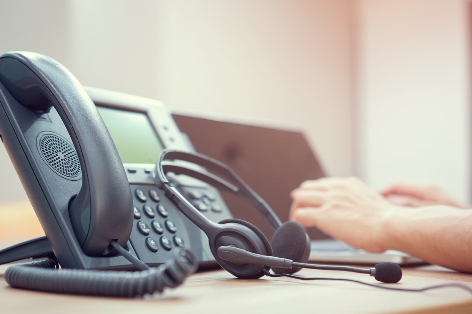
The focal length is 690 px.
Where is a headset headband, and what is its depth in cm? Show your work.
Pixel: (208, 179)
Opposite edges: (156, 165), (280, 221)
Span in the image = sqrt((280 - 156)^2 + (221 - 165)^2) = 136 px
Physical span ≈ 12.7 cm
Depth = focal length * physical span / span in the image = 690 * 12.7 / 136 = 64.4 cm
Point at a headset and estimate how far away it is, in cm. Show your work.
Pixel: (243, 234)
Opposite edges: (154, 168), (398, 281)
Span in the image = sqrt((398 - 154)^2 + (281 - 168)^2) = 269 px
Physical span ≈ 21.1 cm
Depth = focal length * physical span / span in the image = 690 * 21.1 / 269 = 54.1 cm
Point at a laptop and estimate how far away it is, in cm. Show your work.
Pixel: (273, 176)
Opposite edges: (180, 112), (407, 264)
Span in the image = sqrt((407 - 180)^2 + (264 - 112)^2) = 273 px
Physical span ≈ 36.7 cm
Depth = focal length * physical span / span in the image = 690 * 36.7 / 273 = 92.8 cm
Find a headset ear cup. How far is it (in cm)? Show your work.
Pixel: (259, 235)
Opposite edges: (235, 218), (270, 269)
Span in the image = sqrt((270 - 235)^2 + (269 - 218)^2) = 62 px
Physical span ≈ 4.7 cm
Depth = focal length * physical span / span in the image = 690 * 4.7 / 62 = 52.3 cm
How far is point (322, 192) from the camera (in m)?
0.779
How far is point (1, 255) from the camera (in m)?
0.541
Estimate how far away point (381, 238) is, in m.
0.667
